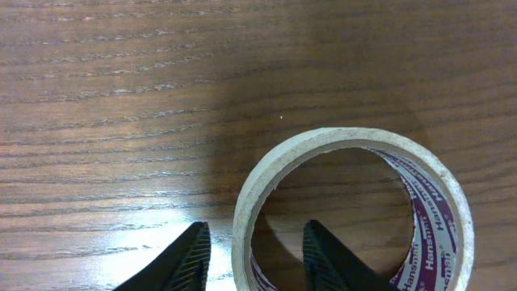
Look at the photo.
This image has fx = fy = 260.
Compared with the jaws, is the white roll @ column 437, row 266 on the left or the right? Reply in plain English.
From what I can see, right.
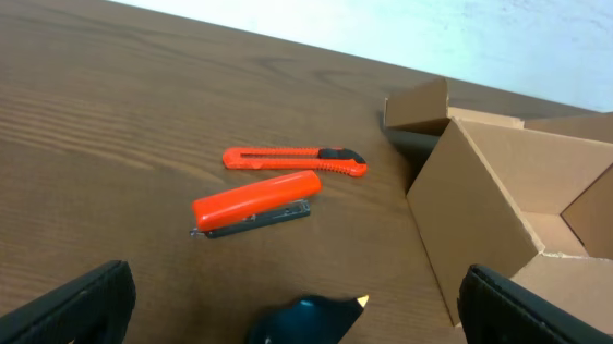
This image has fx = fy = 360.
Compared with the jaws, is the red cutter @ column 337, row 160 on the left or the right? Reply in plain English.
From what I can see, right.
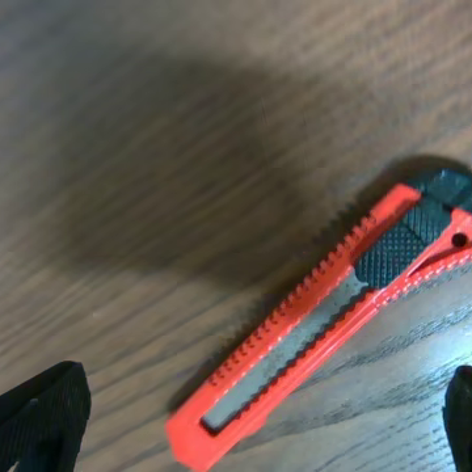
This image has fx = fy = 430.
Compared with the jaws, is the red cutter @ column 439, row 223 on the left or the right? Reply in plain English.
From what I can see, right.
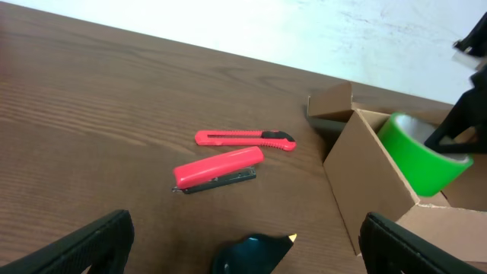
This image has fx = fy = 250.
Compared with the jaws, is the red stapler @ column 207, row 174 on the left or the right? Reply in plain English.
From what I can see, left.
